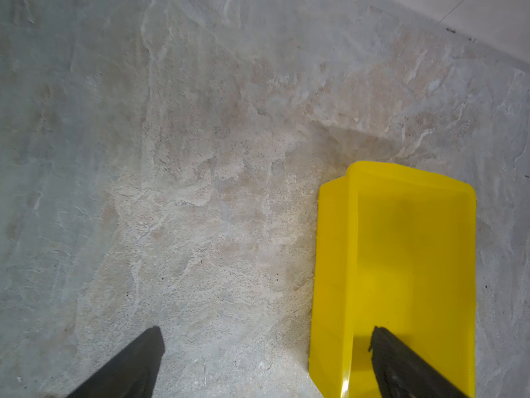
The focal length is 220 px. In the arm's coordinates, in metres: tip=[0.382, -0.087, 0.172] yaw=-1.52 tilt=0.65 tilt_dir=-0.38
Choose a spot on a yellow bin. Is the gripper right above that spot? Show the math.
Yellow bin: pixel (395, 263)
Where the gripper would land: (221, 275)
Gap right in the image ~ 0.242 m
Gap up in the image ~ 0.004 m
Image right, in the arm's axes = (cos(yaw), sin(yaw)) = (cos(-1.52), sin(-1.52)) = (0.051, -0.999)
Image up, in the arm's axes = (-sin(yaw), cos(yaw)) = (0.999, 0.051)
Move = gap right * image right + gap up * image up = 0.242 * (0.051, -0.999) + 0.004 * (0.999, 0.051) = (0.016, -0.242) m
New position = tip + move = (0.382, -0.087) + (0.016, -0.242) = (0.398, -0.329) m
Length of the move = sqrt(0.016**2 + (-0.242)**2) = 0.243 m
Lined up (within 0.02 m)? 0.243 >= 0.02, so no
